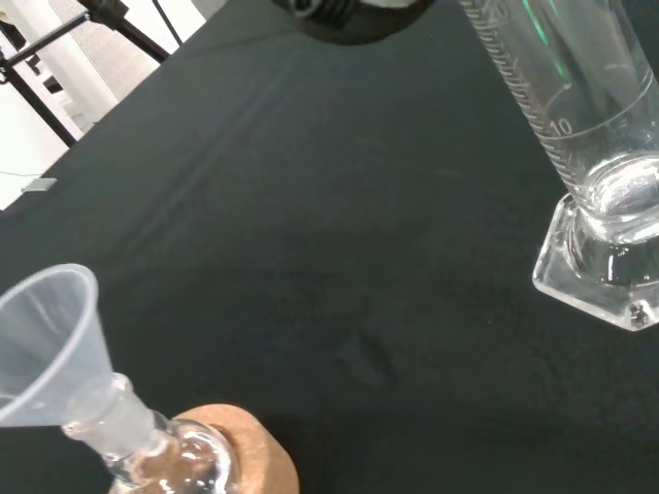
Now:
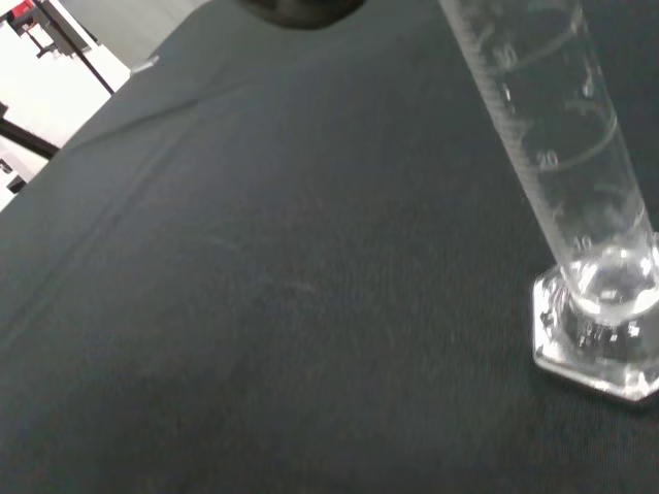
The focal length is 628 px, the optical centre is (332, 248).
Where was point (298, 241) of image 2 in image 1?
[443, 143]
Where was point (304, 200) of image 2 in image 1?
[444, 114]
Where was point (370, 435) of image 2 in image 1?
[523, 268]
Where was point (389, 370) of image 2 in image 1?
[534, 231]
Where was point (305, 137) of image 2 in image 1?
[437, 65]
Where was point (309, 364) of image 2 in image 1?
[466, 225]
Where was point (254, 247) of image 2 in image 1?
[401, 145]
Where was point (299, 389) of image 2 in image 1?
[459, 240]
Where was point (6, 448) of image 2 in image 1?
[196, 272]
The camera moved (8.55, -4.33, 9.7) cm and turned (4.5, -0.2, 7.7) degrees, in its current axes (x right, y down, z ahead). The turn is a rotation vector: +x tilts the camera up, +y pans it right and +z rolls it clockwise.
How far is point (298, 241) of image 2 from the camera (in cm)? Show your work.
In image 1: (443, 143)
Lens distortion: small
With the camera's turn undone = (443, 143) rotated by (-4.5, 0.2, -7.7) degrees = (432, 179)
Parallax in x = 432 - 298 = 134 px
Pixels from centre = 432 - 332 = 100 px
Depth = (focal length * move right - pixels from centre * move ahead) / parallax = (628 * 8.55 - 100 * 9.7) / 134 = (5369.4 - 970) / 134 = 4399.4 / 134 = 32.8 cm
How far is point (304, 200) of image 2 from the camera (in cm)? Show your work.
In image 1: (444, 114)
Lens distortion: small
With the camera's turn undone = (444, 114) rotated by (-4.5, 0.2, -7.7) degrees = (429, 151)
Parallax in x = 429 - 304 = 125 px
Pixels from centre = 429 - 332 = 97 px
Depth = (focal length * move right - pixels from centre * move ahead) / parallax = (628 * 8.55 - 97 * 9.7) / 125 = (5369.4 - 940.9) / 125 = 4428.5 / 125 = 35.4 cm
